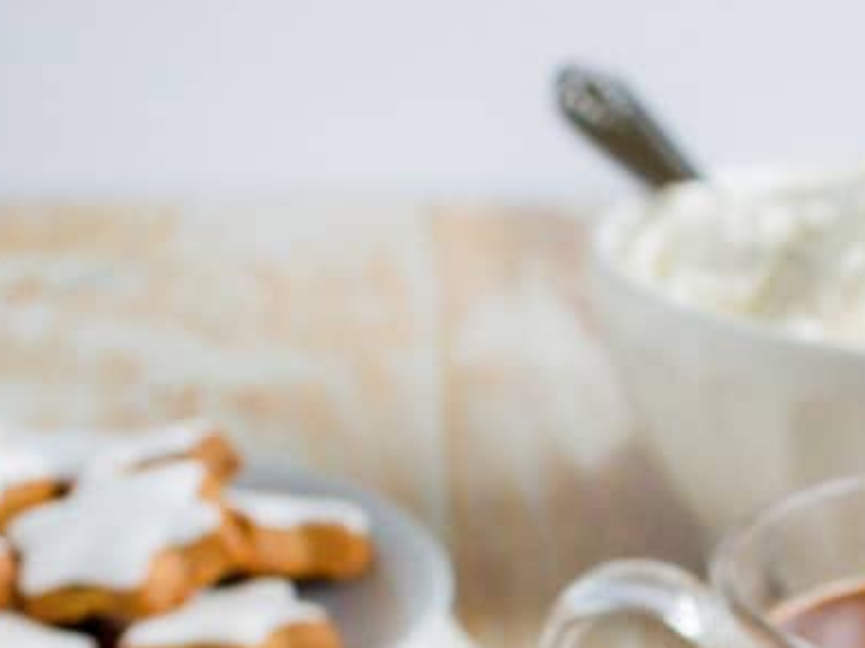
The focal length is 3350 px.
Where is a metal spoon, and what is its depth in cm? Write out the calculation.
Location: (622, 125)
Opposite edges: (560, 72), (701, 178)
Apparent size = √((701 − 560)² + (178 − 72)²) = 176 px
Actual size ≈ 3.7 cm
Distance = focal length × actual size ÷ apparent size = 3350 × 3.7 ÷ 176 = 70.4 cm
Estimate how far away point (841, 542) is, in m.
0.554
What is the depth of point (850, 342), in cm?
62.0
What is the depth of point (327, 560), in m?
0.643
